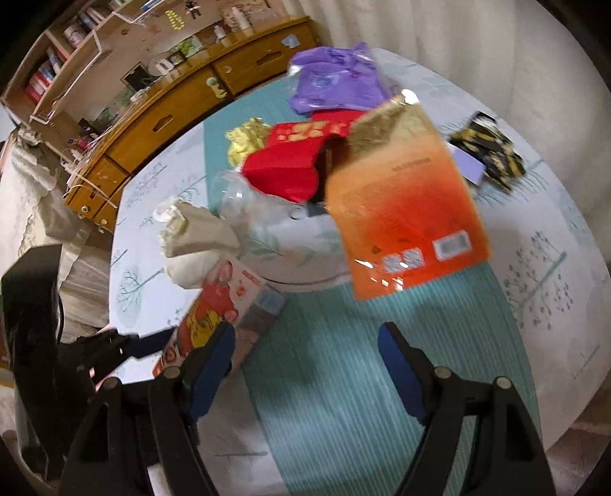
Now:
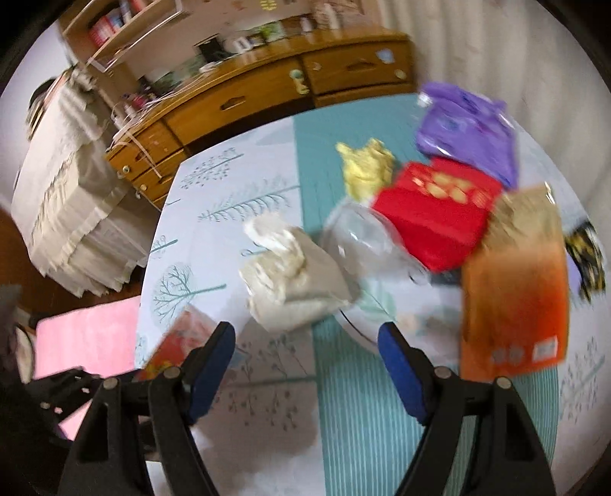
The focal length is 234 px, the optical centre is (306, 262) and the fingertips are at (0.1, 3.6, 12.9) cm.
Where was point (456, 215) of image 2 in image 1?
[300, 148]
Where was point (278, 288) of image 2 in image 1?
[169, 247]
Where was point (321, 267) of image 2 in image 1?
[204, 225]
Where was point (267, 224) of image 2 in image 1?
[164, 206]
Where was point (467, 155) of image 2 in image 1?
[337, 101]
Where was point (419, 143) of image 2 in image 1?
[294, 107]
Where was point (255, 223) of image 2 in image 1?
[158, 208]
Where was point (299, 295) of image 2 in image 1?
[185, 247]
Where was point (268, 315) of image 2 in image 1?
[177, 274]
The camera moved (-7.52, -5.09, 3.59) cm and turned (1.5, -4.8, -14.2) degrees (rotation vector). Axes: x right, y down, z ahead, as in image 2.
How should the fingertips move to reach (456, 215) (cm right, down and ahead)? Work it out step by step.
Same point in image 1: (300, 148)
Lens distortion: too large to triangulate
Estimated depth ≈ 14.1 cm
Right of the camera ≈ 10.8 cm
Down from the camera ≈ -3.4 cm
Offset = (right, down, depth) - fingertips = (10.8, -3.4, 14.1) - (0.1, 3.6, 12.9) = (10.7, -7.0, 1.2) cm
Would the fingertips close on that exact spot? no
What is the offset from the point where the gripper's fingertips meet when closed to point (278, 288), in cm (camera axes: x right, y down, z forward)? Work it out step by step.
Same point in image 1: (169, 247)
Lens distortion: too large to triangulate
Estimated depth ≈ 14.5 cm
Right of the camera = (x - centre x) × depth / focal length = (278 - 306) × 14.5 / 234 = -1.7 cm
Down from the camera = (y - centre y) × depth / focal length = (288 - 262) × 14.5 / 234 = 1.6 cm
Offset = (right, down, depth) - fingertips = (-1.7, 1.6, 14.5) - (0.1, 3.6, 12.9) = (-1.8, -2.0, 1.6) cm
Would the fingertips close on that exact spot? no
